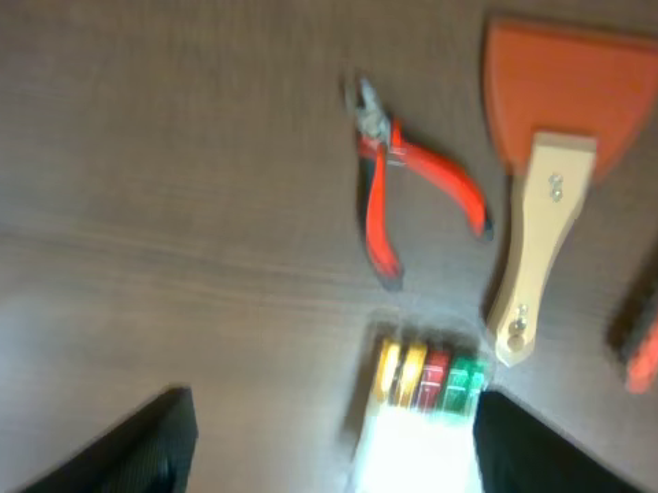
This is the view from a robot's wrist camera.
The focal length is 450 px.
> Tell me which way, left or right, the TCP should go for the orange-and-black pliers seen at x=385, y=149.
Right
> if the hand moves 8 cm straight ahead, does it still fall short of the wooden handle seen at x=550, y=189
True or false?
True
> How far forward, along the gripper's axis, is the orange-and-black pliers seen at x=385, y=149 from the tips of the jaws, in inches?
Approx. 6.7 in
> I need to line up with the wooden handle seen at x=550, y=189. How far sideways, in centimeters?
Right 12.1 cm
